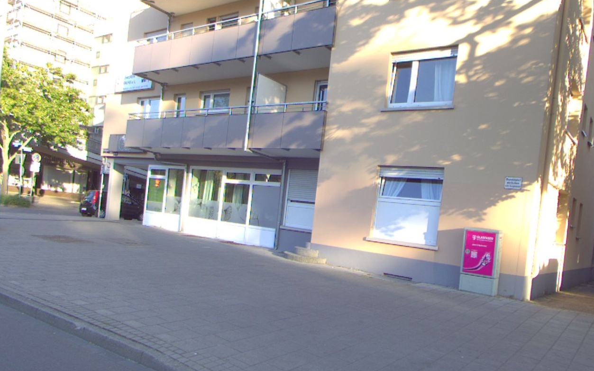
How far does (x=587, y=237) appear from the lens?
1701 centimetres

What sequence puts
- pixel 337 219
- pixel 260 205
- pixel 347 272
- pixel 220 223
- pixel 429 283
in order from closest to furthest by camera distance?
1. pixel 429 283
2. pixel 347 272
3. pixel 337 219
4. pixel 260 205
5. pixel 220 223

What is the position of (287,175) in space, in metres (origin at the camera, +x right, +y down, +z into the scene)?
(-0.31, -0.30, 15.56)

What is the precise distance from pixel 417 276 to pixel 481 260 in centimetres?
169

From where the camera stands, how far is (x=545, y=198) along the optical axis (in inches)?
388

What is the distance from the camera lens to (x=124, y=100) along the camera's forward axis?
22044mm

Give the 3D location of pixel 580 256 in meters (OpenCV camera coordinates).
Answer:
(10.09, 2.41, 15.98)

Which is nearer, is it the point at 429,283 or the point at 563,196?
the point at 429,283

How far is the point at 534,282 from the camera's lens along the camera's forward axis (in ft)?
33.1

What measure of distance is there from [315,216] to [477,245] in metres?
4.63

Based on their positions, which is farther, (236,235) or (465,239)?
(236,235)

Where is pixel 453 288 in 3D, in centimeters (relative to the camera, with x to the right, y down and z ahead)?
(352, 223, 1022)

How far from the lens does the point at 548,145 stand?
1003 centimetres

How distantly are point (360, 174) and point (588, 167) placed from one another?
8.69 meters

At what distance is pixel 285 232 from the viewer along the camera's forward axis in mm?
15355

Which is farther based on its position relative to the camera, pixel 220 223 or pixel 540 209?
pixel 220 223

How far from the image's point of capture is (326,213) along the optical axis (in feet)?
41.6

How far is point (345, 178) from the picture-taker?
12426 millimetres

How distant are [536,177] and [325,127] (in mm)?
5597

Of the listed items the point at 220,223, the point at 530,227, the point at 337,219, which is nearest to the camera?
the point at 530,227

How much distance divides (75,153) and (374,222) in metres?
35.3

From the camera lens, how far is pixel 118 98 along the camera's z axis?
22415 mm

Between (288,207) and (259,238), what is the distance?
1.69 metres
